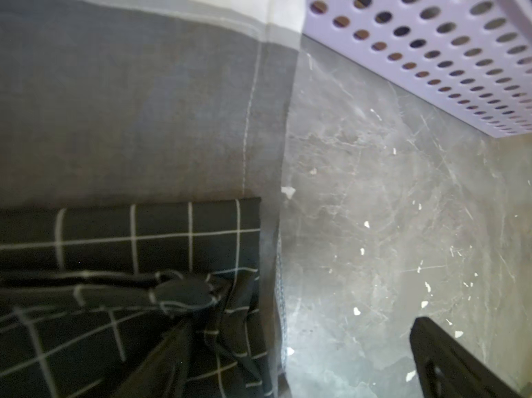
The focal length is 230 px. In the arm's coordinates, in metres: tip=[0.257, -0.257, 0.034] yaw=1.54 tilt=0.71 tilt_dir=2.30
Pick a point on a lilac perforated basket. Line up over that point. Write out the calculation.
Lilac perforated basket: pixel (476, 56)
Going straight down, the gripper lands at: (270, 302)
Gap right in the image: about 0.105 m
Gap up in the image: about 0.125 m
Image right, in the arm's axes = (cos(yaw), sin(yaw)) = (cos(1.54), sin(1.54)) = (0.031, 1.000)
Image up, in the arm's axes = (-sin(yaw), cos(yaw)) = (-1.000, 0.031)
Move = gap right * image right + gap up * image up = 0.105 * (0.031, 1.000) + 0.125 * (-1.000, 0.031) = (-0.122, 0.109) m
Target = tip + move = (0.257, -0.257) + (-0.122, 0.109) = (0.135, -0.148) m
Length of the move = sqrt((-0.122)^2 + 0.109^2) = 0.164 m
Lined up already (within 0.02 m)? 0.164 >= 0.02, so no
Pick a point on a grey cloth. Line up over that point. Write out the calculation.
Grey cloth: pixel (124, 106)
Going straight down, the gripper lands at: (270, 302)
Gap right in the image: about -0.059 m
Gap up in the image: about 0.080 m
Image right, in the arm's axes = (cos(yaw), sin(yaw)) = (cos(1.54), sin(1.54)) = (0.031, 1.000)
Image up, in the arm's axes = (-sin(yaw), cos(yaw)) = (-1.000, 0.031)
Move = gap right * image right + gap up * image up = -0.059 * (0.031, 1.000) + 0.080 * (-1.000, 0.031) = (-0.082, -0.057) m
Target = tip + move = (0.257, -0.257) + (-0.082, -0.057) = (0.175, -0.314) m
Length of the move = sqrt((-0.082)^2 + (-0.057)^2) = 0.100 m
Lined up already (within 0.02 m)? 0.100 >= 0.02, so no
